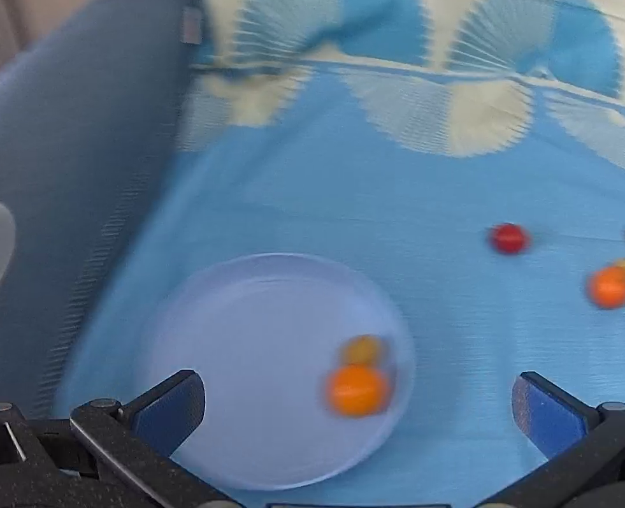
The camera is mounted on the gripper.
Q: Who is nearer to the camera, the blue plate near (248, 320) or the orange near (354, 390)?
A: The orange is in front.
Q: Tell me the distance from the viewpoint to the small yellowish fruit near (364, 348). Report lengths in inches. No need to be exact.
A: The depth is 13in.
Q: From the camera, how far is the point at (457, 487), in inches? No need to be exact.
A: Looks like 11in.
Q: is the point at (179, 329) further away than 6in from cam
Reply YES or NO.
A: YES.
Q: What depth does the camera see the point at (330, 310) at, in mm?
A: The depth is 363mm.
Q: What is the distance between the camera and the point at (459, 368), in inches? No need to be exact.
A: 13in or so.
